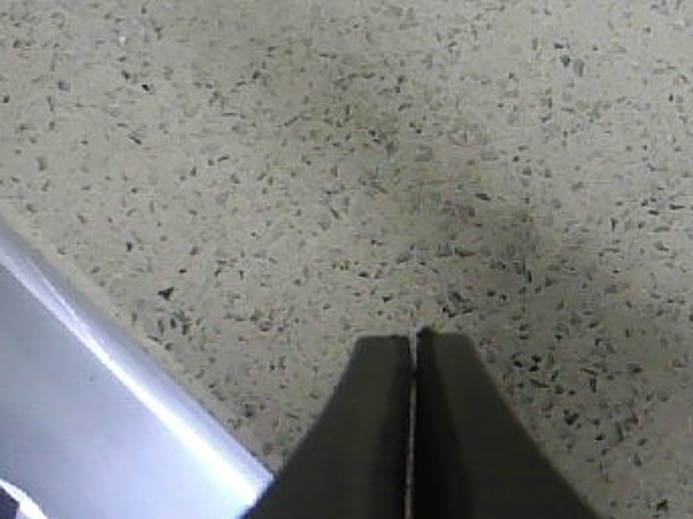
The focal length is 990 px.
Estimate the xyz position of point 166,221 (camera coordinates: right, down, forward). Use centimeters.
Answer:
(-4.0, -0.9, 22.7)

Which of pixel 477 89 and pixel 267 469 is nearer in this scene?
pixel 267 469

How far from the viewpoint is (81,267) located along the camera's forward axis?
22.4cm

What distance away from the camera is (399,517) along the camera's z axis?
0.088 m

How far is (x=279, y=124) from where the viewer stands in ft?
0.777

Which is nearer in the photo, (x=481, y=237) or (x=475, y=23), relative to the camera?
(x=481, y=237)

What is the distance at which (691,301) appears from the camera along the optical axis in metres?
0.220

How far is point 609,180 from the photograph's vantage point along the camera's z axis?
231 mm

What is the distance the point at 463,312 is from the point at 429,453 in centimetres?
13.1

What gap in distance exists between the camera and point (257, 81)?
0.791 ft

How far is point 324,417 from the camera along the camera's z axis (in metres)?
0.096

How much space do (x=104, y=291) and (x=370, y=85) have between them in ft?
0.257

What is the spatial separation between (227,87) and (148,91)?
0.019 meters

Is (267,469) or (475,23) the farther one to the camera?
(475,23)

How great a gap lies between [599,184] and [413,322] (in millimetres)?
56

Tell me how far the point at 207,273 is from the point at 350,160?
4.2 centimetres

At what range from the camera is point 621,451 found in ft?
0.685

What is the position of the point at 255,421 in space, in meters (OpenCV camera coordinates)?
(-0.019, 0.033, 0.211)

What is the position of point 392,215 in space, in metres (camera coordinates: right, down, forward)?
(0.011, -0.010, 0.228)

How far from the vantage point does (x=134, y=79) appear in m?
0.241

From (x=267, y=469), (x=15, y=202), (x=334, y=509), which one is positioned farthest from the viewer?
(x=15, y=202)

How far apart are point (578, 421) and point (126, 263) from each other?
0.340ft

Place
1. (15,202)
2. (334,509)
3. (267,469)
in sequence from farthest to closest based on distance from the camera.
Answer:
(15,202) > (267,469) > (334,509)
